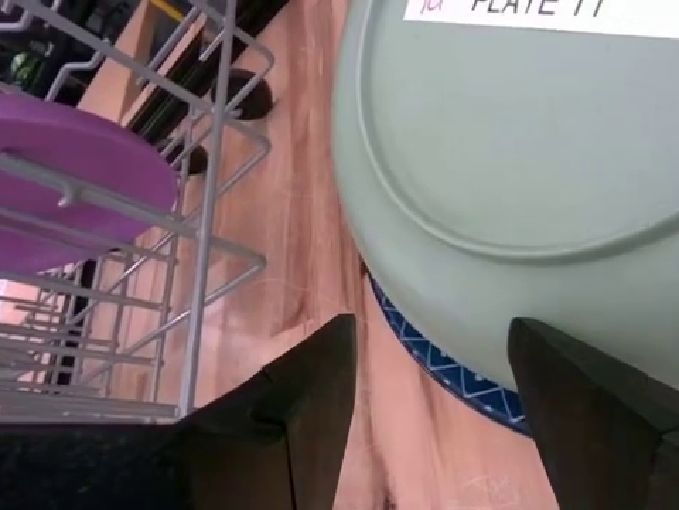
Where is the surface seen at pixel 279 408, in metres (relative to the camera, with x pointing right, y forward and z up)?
(-0.008, 0.064, -0.021)

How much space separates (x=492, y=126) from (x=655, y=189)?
0.147ft

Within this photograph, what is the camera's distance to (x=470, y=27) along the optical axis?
130 mm

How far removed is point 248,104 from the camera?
36.0cm

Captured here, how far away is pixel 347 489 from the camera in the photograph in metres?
0.191

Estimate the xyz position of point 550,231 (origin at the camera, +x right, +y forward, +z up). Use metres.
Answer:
(0.048, 0.101, 0.005)

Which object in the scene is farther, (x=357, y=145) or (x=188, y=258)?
(x=188, y=258)

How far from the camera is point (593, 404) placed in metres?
0.066

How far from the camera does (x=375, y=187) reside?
0.150 m

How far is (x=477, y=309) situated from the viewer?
0.393 feet

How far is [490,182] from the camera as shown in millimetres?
116

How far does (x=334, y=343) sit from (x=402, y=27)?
11.4 cm

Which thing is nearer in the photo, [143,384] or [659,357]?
[659,357]

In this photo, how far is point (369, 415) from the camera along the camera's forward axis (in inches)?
7.64

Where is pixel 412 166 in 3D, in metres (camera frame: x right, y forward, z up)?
(0.022, 0.138, 0.027)

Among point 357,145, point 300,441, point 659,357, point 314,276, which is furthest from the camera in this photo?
point 314,276

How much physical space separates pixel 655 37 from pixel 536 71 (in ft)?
0.088

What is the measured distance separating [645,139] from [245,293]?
9.79 inches

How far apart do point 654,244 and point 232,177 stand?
0.315 m

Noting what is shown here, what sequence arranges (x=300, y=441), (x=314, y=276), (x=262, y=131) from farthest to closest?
1. (x=262, y=131)
2. (x=314, y=276)
3. (x=300, y=441)

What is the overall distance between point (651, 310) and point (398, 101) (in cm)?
9.6

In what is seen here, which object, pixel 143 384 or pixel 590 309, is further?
pixel 143 384

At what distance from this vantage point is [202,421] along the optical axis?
2.33 inches
